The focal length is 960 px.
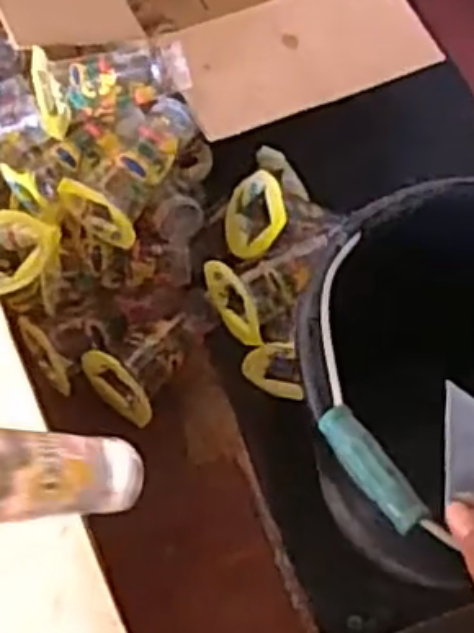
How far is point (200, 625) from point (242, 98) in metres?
0.43

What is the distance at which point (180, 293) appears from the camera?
32.50 inches

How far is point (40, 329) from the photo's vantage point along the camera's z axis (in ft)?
2.62

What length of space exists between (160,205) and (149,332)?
10.7 cm

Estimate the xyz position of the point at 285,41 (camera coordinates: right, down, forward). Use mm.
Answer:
(42, -239, 832)

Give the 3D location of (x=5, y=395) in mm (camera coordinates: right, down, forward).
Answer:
(-147, 50, 608)

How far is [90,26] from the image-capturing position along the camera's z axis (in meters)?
0.82

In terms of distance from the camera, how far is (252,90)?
2.678ft

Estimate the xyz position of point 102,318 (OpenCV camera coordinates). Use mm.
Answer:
(-115, 1, 811)

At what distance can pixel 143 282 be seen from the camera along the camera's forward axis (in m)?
0.80

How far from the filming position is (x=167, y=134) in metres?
0.79

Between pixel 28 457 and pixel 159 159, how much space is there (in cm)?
36.1

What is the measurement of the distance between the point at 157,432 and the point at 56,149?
0.26m

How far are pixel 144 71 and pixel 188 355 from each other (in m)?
0.24

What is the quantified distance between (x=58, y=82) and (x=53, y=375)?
0.797 feet

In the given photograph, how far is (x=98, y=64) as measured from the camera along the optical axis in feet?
2.53

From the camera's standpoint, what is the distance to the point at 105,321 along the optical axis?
31.90 inches

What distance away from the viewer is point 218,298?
0.81 metres
